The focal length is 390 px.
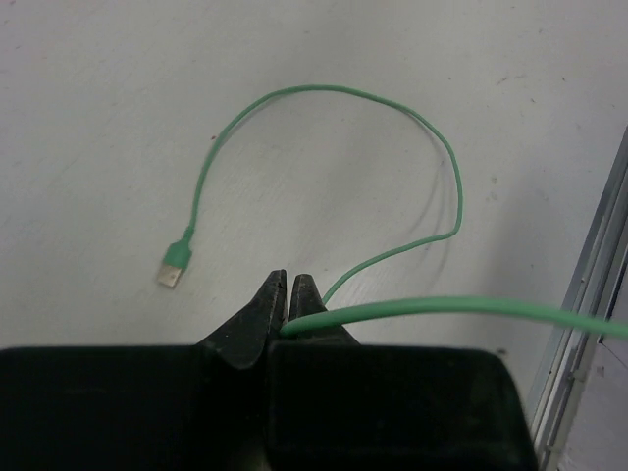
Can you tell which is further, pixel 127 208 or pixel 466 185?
pixel 466 185

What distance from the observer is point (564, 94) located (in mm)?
380

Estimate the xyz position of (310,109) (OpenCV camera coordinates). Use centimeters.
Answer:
(0.3, -10.4, 30.9)

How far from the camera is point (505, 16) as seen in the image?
0.38 m

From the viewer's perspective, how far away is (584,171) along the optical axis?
36.8cm

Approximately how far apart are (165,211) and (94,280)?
63 mm

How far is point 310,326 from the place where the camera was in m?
0.09

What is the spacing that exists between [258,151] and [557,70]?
32.2 cm

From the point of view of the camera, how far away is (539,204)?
0.35 m

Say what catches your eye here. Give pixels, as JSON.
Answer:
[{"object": "pale-green cable", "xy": [442, 304]}]

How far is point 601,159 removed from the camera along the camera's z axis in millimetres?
376

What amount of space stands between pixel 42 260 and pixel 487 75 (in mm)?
396

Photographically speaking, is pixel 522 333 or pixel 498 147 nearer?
pixel 522 333

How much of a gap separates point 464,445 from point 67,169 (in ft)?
0.96

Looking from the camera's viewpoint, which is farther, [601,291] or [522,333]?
[601,291]

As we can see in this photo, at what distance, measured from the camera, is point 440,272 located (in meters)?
0.31

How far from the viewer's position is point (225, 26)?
0.30 metres

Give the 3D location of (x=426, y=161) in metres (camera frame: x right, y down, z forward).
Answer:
(0.101, -0.066, 0.326)
